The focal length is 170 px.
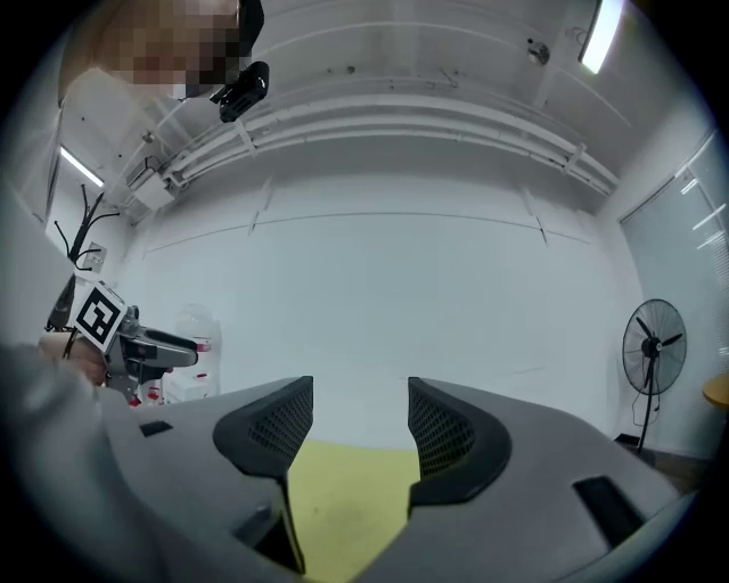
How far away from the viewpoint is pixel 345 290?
1005mm

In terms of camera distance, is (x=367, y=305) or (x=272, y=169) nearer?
(x=367, y=305)

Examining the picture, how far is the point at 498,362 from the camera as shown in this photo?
0.786 metres

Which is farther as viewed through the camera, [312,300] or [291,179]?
[291,179]

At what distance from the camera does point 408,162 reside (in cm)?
132.4

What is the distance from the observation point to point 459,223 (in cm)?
107.2

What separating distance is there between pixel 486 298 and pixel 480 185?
41.41 inches

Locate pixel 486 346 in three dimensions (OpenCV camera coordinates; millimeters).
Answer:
(694, 303, 823)

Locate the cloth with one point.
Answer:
(343, 502)

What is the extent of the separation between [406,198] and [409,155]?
645 millimetres

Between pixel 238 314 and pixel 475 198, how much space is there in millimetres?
1982

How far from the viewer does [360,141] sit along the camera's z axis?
1514 mm

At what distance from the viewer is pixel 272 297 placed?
103.8 cm

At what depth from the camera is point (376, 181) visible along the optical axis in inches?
49.86

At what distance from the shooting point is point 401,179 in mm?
1253

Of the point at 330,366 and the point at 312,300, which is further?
the point at 312,300

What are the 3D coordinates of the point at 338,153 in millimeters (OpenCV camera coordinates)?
(-251, -1429, 1465)

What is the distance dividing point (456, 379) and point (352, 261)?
0.905 meters
